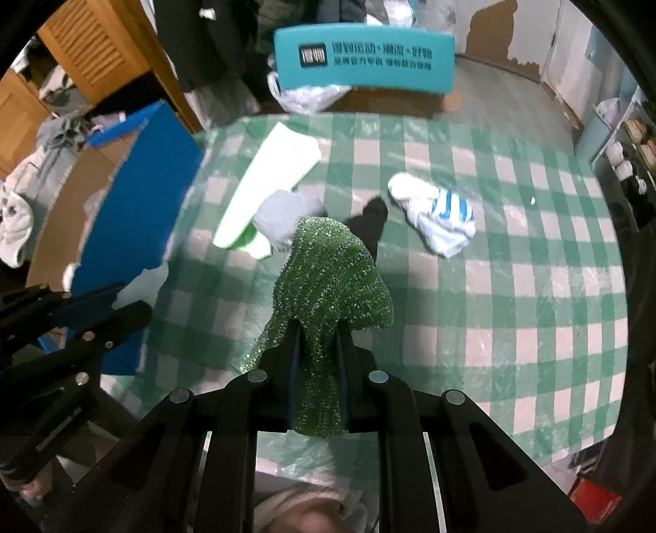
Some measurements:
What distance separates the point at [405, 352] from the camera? approx. 7.9 in
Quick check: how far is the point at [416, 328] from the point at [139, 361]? approx. 11.7 in
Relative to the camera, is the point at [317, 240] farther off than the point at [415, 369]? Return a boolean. false
